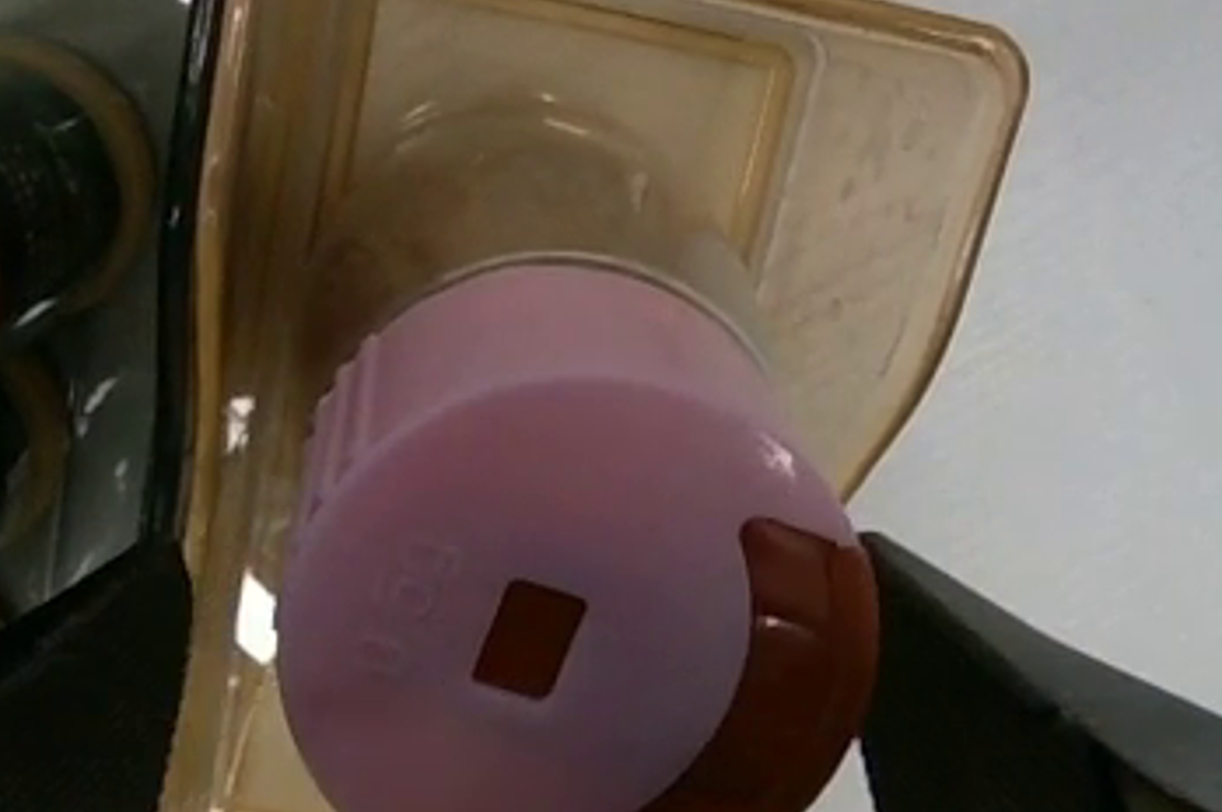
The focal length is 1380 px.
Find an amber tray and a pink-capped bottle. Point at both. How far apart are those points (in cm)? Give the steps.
Amber tray: at (887, 106), depth ≈ 16.6 cm
Pink-capped bottle: at (558, 631), depth ≈ 10.3 cm
Difference in the image plane ≈ 6.6 cm
Depth difference = 16.6 − 10.3 = 6.3 cm
Straight-line distance = √(difference in the image plane² + depth difference²) = √(6.6² + 6.3²) = 9.1 cm
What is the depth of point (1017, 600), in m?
0.229
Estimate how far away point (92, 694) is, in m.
0.119
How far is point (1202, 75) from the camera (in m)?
0.204
